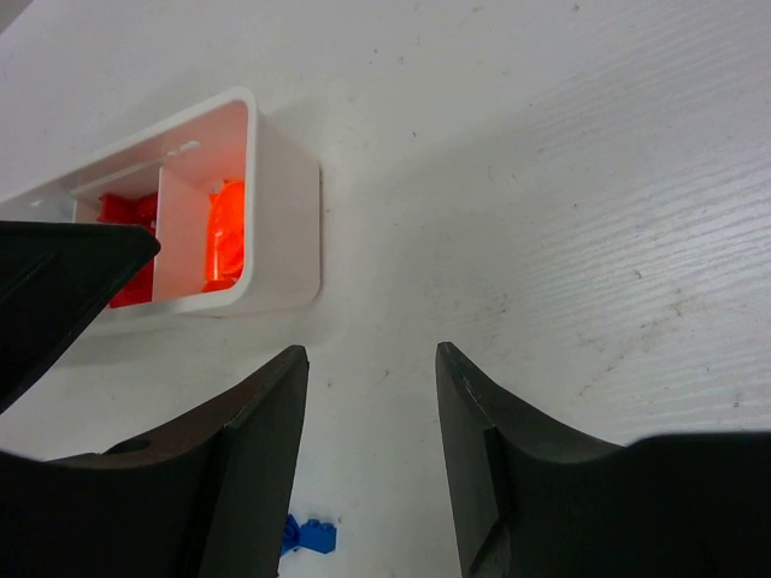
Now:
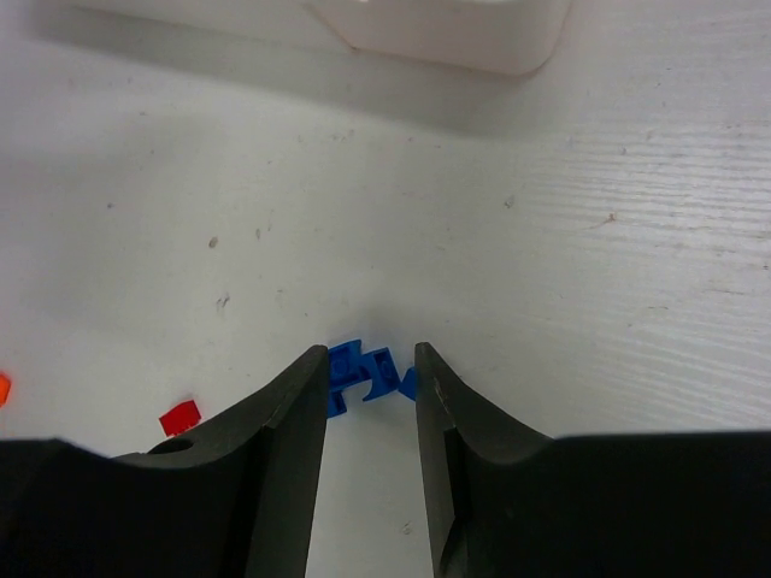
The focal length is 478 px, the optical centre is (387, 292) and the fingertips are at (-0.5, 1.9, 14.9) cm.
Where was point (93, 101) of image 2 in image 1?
[82, 399]
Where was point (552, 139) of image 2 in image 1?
[340, 334]
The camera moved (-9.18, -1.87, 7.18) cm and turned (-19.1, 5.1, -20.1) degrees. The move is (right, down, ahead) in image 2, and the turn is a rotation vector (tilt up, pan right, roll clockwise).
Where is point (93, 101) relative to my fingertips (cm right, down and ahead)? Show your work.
Match in image 1: (82, 399)
Lens distortion: small
With the camera's turn undone = (82, 399) rotated by (19.1, -5.1, 20.1) degrees = (21, 114)
Shift in x = 21 - 93 = -72 px
Pixels from centre = 21 - 387 = -366 px
Depth = (focal length × move right - pixels from centre × move ahead) / shift = (478 × (-9.18) - (-366) × 7.18) / (-72) = (-4388.04 - (-2627.88)) / (-72) = -1760.16 / (-72) = 24.4 cm
Right of the camera ≈ -15.3 cm
Down from the camera ≈ -9.9 cm
Offset = (right, down, depth) - fingertips = (-15.3, -9.9, 24.4) - (-0.5, 1.9, 14.9) = (-14.8, -11.8, 9.5) cm
Between the fingers? no
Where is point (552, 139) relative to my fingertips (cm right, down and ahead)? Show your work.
Match in image 1: (340, 334)
Lens distortion: small
With the camera's turn undone = (340, 334) rotated by (19.1, -5.1, 20.1) degrees = (311, 147)
Shift in x = 311 - 552 = -241 px
Pixels from centre = 311 - 387 = -76 px
Depth = (focal length × move right - pixels from centre × move ahead) / shift = (478 × (-9.18) - (-76) × 7.18) / (-241) = (-4388.04 - (-545.68)) / (-241) = -3842.36 / (-241) = 15.9 cm
Right of the camera = (x - centre x) × depth / focal length = (552 - 387) × 15.9 / 478 = 5.5 cm
Down from the camera = (y - centre y) × depth / focal length = (139 - 292) × 15.9 / 478 = -5.1 cm
Offset = (right, down, depth) - fingertips = (5.5, -5.1, 15.9) - (-0.5, 1.9, 14.9) = (6.0, -7.0, 1.0) cm
Between the fingers? no
